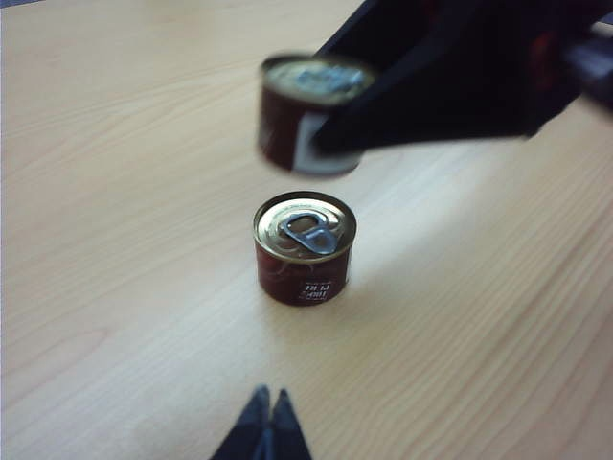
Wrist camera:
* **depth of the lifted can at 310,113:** 7.0in
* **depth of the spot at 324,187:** 12.5in
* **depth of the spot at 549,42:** 5.7in
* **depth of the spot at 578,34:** 5.9in
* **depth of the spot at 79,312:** 9.2in
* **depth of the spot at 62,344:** 8.6in
